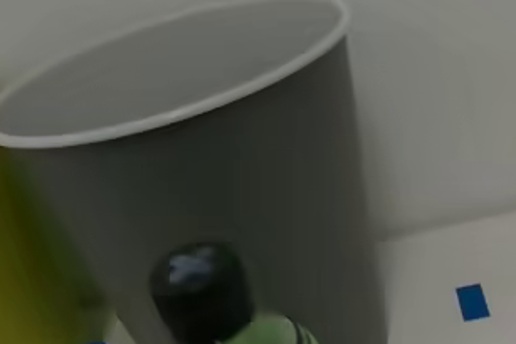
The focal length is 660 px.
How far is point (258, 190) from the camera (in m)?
0.317
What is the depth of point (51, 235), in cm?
47.0
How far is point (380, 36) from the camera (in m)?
0.477
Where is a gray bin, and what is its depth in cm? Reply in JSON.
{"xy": [261, 130], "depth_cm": 30.4}
